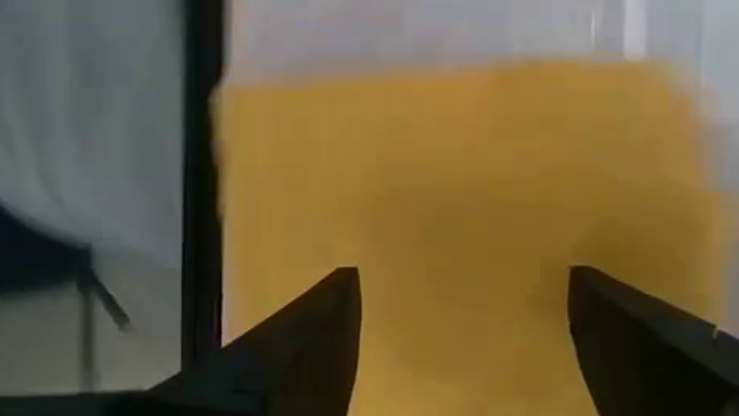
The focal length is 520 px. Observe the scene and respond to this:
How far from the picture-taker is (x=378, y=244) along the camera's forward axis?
0.151 meters

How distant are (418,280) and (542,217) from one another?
0.039 m

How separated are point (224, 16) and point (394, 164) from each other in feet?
0.307

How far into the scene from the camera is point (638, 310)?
3.10 inches

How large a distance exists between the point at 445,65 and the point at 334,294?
0.084 meters

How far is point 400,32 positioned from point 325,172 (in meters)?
0.048

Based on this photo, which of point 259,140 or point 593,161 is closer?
point 593,161

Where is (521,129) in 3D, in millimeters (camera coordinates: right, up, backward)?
(39, 20, -131)

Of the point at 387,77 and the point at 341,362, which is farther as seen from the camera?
the point at 387,77

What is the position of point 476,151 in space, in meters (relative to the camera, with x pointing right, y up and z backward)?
(0.029, 0.015, -0.137)

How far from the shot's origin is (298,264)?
16.5cm

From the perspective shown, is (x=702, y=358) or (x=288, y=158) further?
(x=288, y=158)

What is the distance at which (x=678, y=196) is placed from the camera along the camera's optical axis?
0.371 feet

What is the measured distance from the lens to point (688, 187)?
113mm

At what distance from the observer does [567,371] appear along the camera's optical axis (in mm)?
128

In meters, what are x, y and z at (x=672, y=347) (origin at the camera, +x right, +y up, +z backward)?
(0.041, -0.019, -0.067)

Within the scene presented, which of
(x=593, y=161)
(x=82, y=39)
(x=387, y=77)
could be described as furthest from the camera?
(x=82, y=39)

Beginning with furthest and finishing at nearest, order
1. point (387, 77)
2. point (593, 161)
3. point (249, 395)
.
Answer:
point (387, 77), point (593, 161), point (249, 395)

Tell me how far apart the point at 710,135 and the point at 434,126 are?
68 millimetres

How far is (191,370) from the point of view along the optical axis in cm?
6.7

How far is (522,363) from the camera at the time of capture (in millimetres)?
132

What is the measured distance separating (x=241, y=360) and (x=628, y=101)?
0.102m

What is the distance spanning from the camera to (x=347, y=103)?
0.527 feet
